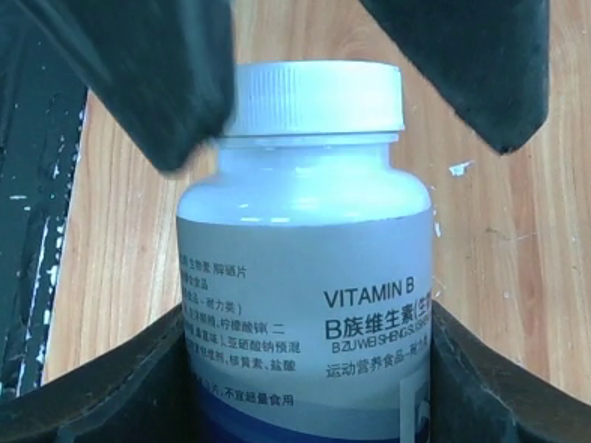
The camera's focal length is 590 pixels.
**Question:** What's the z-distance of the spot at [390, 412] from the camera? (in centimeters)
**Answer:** 10.1

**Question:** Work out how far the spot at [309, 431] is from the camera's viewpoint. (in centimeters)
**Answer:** 9.9

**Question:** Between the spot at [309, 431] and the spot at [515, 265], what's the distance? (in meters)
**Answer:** 0.267

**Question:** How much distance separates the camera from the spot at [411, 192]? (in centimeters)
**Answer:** 10.2

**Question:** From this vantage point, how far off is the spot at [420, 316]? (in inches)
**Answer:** 4.1

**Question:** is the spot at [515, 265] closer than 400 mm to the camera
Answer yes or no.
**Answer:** Yes

